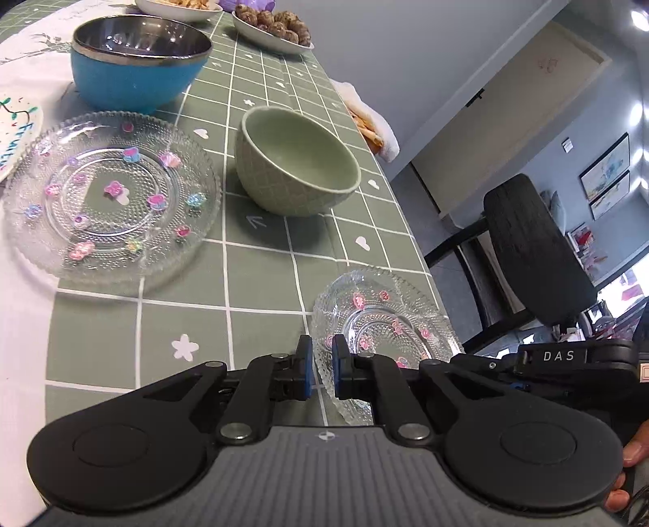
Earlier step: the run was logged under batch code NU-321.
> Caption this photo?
A black gripper reaches over a table set with bowls and decorated glass plates.
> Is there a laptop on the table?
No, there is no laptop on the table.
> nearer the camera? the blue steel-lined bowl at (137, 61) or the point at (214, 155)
The blue steel-lined bowl at (137, 61)
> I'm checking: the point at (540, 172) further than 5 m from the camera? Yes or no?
No
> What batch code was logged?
The batch code logged was NU-321.
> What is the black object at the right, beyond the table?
A chair
